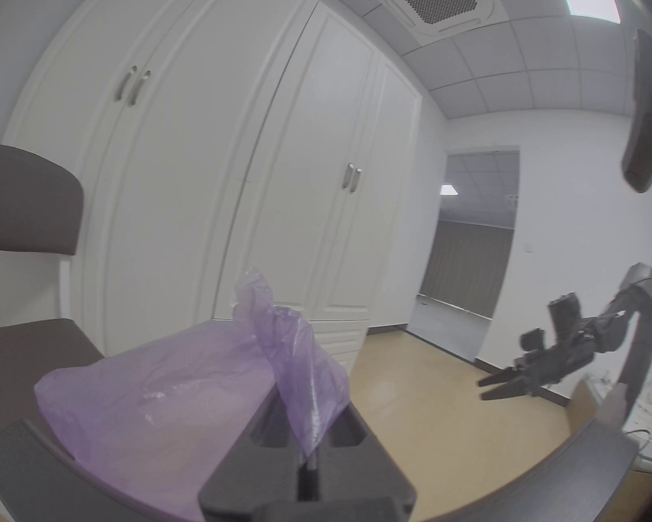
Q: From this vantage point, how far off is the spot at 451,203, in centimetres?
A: 499.6 centimetres
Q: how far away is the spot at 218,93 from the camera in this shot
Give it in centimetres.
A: 44.8 centimetres
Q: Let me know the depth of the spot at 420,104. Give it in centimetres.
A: 100.0 centimetres
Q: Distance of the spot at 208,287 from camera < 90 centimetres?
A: yes
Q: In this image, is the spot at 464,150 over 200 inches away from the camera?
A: no
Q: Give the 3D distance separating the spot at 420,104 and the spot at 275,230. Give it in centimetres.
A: 114.8 centimetres
